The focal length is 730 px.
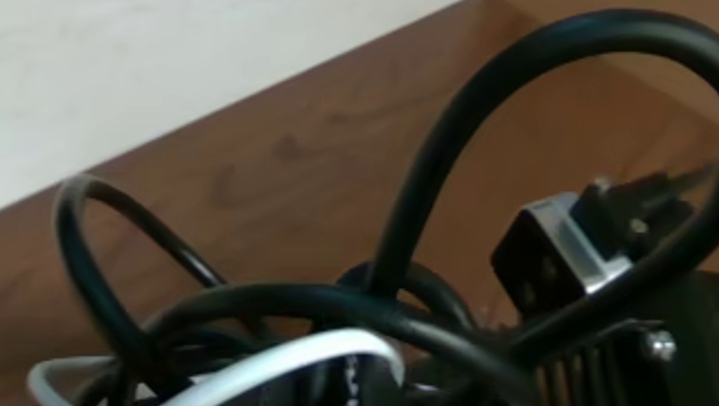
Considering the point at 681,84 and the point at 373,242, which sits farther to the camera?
the point at 681,84

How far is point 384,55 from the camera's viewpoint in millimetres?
834

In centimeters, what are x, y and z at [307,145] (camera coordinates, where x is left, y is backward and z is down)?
(5.0, -69.3, -5.5)

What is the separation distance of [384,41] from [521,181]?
247 mm

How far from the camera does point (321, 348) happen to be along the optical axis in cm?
9.4

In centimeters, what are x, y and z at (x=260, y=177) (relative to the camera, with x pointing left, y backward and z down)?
(8.9, -64.8, -2.4)

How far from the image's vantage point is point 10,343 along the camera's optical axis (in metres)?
0.481

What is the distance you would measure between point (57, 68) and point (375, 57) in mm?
397

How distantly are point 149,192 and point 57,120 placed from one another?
9.8cm

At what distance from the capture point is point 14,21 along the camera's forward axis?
1.523 feet

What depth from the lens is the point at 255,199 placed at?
2.054 ft

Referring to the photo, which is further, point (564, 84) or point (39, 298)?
point (564, 84)

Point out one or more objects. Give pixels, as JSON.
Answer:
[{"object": "white cord", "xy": [240, 389]}]

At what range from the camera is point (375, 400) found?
0.082m

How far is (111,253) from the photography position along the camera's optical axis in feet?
1.806

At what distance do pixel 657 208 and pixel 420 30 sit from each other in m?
0.669

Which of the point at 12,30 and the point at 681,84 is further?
the point at 681,84

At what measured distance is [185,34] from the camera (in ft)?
1.966
